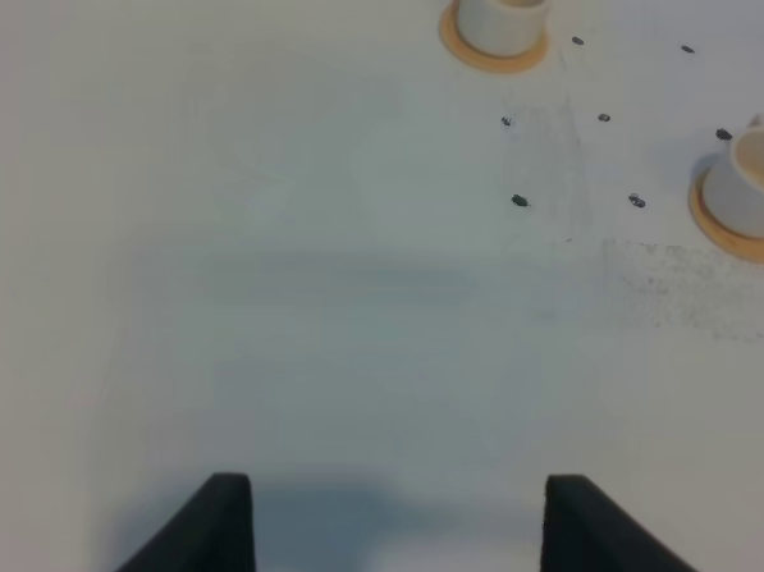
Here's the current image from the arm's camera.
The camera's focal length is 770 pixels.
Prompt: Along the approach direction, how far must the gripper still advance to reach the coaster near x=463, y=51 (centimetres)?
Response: 40 cm

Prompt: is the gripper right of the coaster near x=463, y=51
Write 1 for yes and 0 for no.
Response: 0

